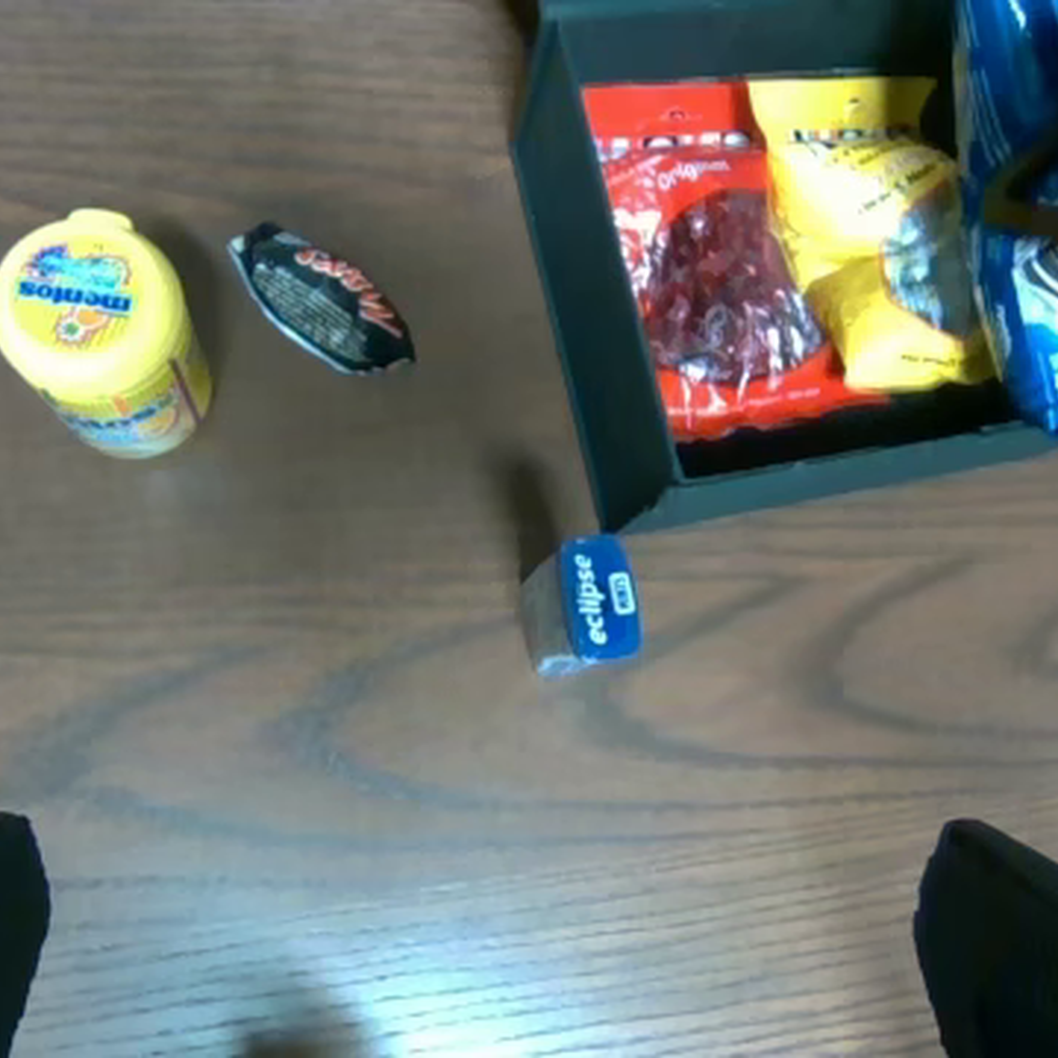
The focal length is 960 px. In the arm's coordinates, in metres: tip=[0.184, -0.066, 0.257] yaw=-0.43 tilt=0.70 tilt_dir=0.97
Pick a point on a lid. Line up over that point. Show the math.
Lid: at (86, 289)
Going straight down, the gripper lands at: (366, 785)
Gap right in the image ≈ -0.091 m
Gap up in the image ≈ 0.144 m
Image right, in the arm's axes = (cos(yaw), sin(yaw)) = (cos(-0.43), sin(-0.43)) = (0.909, -0.417)
Image up, in the arm's axes = (-sin(yaw), cos(yaw)) = (0.417, 0.909)
Move = gap right · image right + gap up · image up = -0.091 · (0.909, -0.417) + 0.144 · (0.417, 0.909) = (-0.023, 0.169) m
Target = tip + move = (0.184, -0.066) + (-0.023, 0.169) = (0.161, 0.103) m
Length of the move = √((-0.023)² + 0.169²) = 0.171 m
Lined up to begin with (within 0.02 m)? 0.171 ≥ 0.02, so no
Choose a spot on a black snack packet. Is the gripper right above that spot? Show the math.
Black snack packet: at (321, 298)
Going straight down, the gripper lands at: (366, 785)
Gap right in the image ≈ -0.024 m
Gap up in the image ≈ 0.185 m
Image right, in the arm's axes = (cos(yaw), sin(yaw)) = (cos(-0.43), sin(-0.43)) = (0.909, -0.417)
Image up, in the arm's axes = (-sin(yaw), cos(yaw)) = (0.417, 0.909)
Move = gap right · image right + gap up · image up = -0.024 · (0.909, -0.417) + 0.185 · (0.417, 0.909) = (0.055, 0.178) m
Target = tip + move = (0.184, -0.066) + (0.055, 0.178) = (0.239, 0.112) m
Length of the move = √(0.055² + 0.178²) = 0.186 m
Lined up (within 0.02 m)? 0.186 ≥ 0.02, so no
